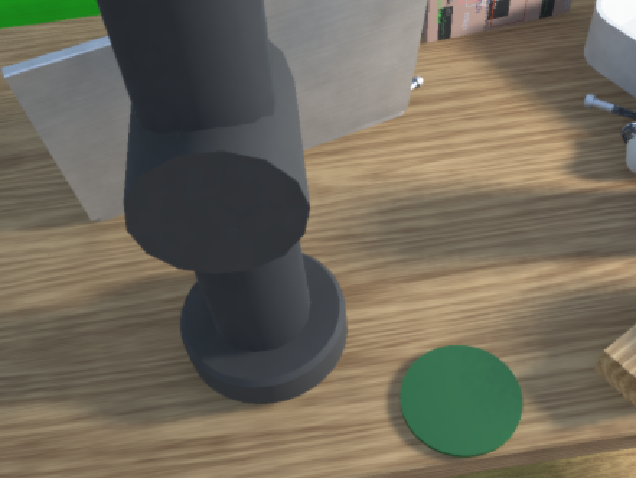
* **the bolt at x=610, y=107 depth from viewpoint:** 67.0 centimetres.
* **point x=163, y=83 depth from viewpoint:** 32.5 centimetres.
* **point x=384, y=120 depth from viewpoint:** 69.3 centimetres.
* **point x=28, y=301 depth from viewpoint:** 59.9 centimetres.
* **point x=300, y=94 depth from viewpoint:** 60.7 centimetres.
